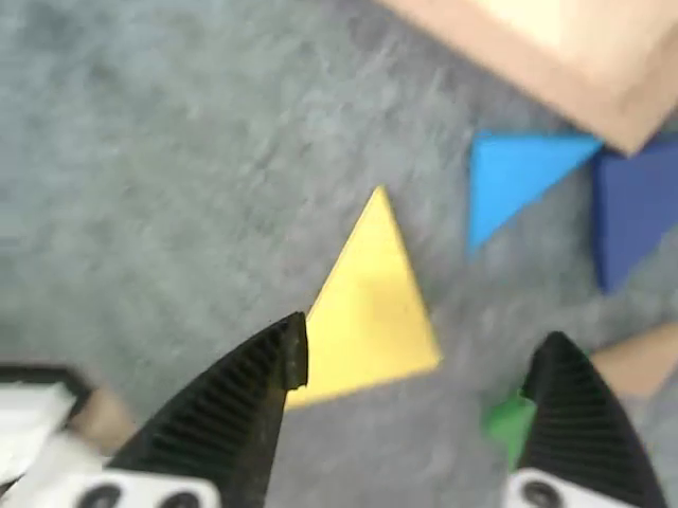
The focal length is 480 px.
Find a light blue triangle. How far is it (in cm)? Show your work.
Pixel: (514, 175)
Opposite edges: (485, 132), (536, 197)
Apparent span = sqrt((536 - 485)^2 + (197 - 132)^2) = 83 px
True span ≈ 2.5 cm
Distance = focal length * true span / apparent span = 480 * 2.5 / 83 = 14.5 cm
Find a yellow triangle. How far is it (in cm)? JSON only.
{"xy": [364, 308], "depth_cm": 16.8}
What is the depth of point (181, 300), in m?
0.168
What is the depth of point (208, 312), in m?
0.170
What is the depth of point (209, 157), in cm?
14.7
